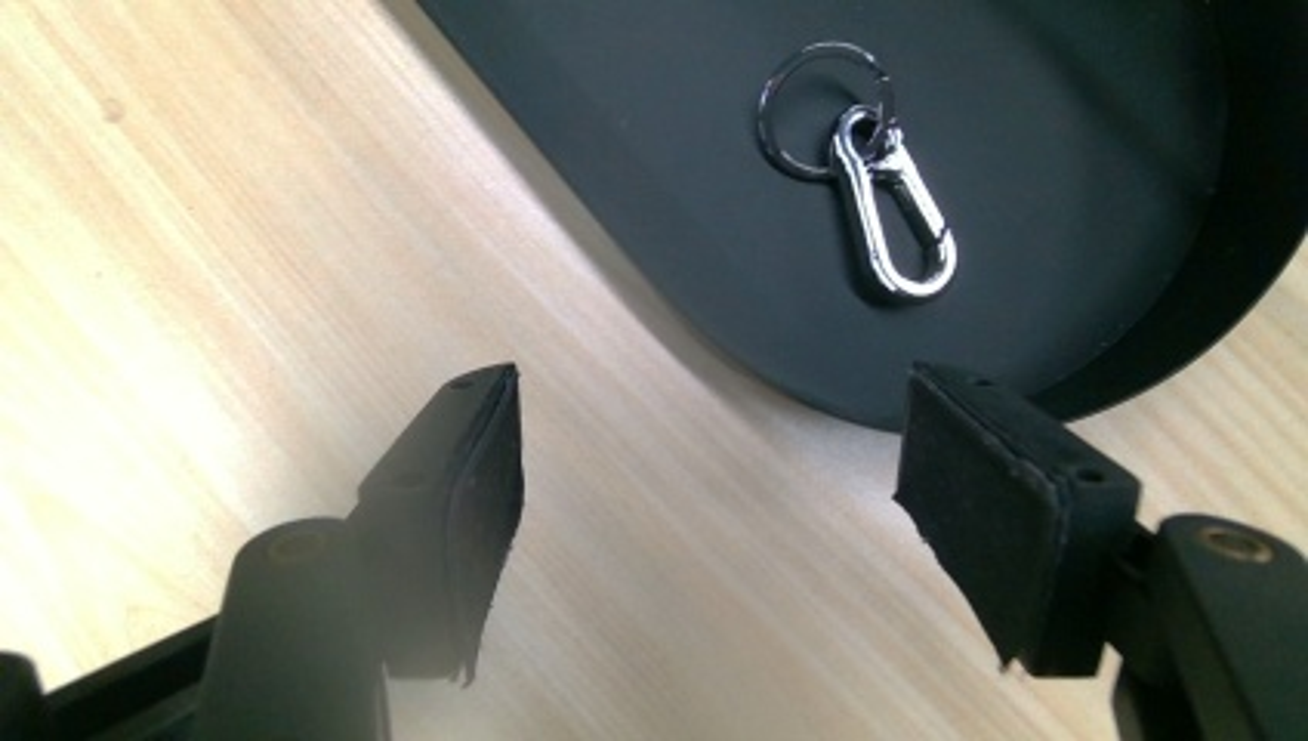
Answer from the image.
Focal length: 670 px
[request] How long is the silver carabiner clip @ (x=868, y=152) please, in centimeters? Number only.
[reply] 4.8
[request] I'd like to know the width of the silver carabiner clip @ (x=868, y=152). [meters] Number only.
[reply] 0.020
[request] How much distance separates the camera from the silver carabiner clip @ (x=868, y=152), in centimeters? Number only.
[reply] 16.1
